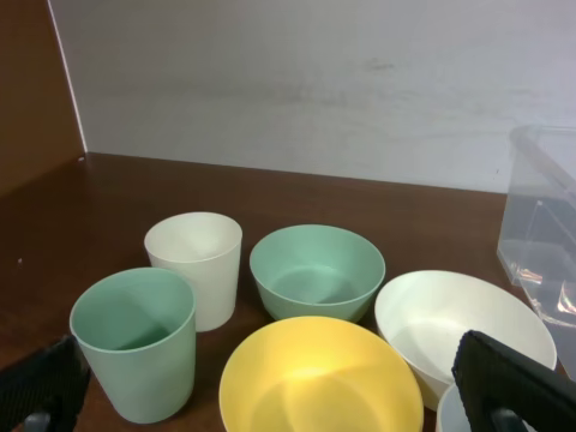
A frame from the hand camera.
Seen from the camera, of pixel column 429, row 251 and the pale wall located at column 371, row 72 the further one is the pale wall located at column 371, row 72.
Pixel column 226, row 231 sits 34.1 cm from the camera.
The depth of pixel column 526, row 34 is 49.2 cm.
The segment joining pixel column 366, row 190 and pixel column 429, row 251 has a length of 16.9 cm.
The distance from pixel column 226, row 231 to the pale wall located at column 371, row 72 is 34.7 cm.
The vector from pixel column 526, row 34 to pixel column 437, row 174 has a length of 20.7 cm.
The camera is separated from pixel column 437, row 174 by 59.5 cm.
